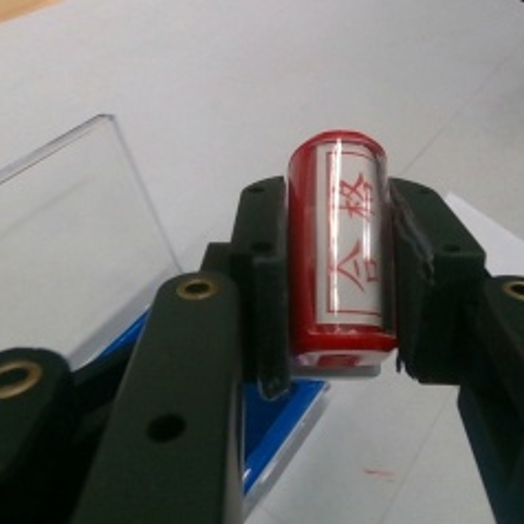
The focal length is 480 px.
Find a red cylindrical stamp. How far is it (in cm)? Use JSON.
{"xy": [337, 192], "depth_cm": 10.2}
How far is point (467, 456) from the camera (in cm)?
21.4
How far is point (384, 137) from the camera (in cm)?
33.6
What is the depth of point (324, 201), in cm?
10.2
